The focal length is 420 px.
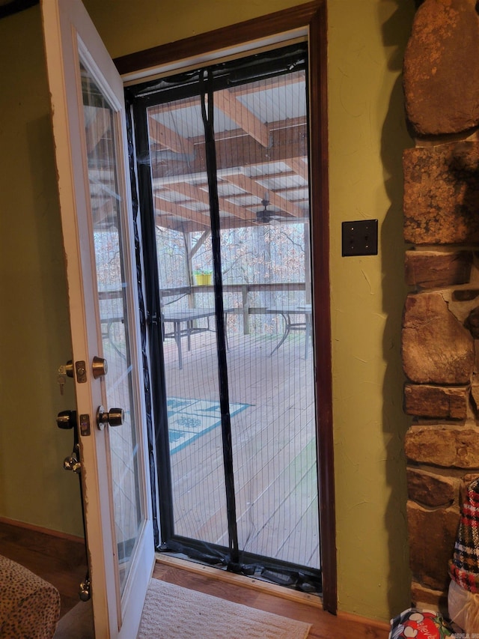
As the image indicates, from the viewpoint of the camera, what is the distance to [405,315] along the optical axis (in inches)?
44.7

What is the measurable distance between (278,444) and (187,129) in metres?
1.26

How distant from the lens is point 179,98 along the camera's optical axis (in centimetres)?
159

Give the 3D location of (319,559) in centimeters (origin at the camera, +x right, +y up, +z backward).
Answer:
(31, -92, -160)

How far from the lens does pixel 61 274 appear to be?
1783mm

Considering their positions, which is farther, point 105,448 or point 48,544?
point 48,544

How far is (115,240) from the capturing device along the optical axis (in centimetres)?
144

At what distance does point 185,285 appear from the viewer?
5.50 feet

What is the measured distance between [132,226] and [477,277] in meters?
1.20

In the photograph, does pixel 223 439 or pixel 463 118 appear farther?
pixel 223 439

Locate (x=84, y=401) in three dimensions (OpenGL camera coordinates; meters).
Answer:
(-0.39, -0.20, -1.05)

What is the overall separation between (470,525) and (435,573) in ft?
0.76

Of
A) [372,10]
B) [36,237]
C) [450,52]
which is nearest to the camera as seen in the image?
[450,52]

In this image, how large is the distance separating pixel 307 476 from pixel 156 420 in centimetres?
68

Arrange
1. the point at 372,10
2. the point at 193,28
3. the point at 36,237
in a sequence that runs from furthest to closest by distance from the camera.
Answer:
1. the point at 36,237
2. the point at 193,28
3. the point at 372,10

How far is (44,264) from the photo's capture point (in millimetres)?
1810

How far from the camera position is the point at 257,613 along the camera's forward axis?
1501mm

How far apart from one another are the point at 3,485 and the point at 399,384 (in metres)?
1.91

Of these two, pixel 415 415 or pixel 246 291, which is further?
pixel 246 291

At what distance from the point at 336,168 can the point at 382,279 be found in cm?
37

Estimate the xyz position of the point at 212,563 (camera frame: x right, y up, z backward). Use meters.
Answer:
(-0.11, -1.02, -1.74)

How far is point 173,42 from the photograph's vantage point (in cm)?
148

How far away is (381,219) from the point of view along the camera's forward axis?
1.27 meters
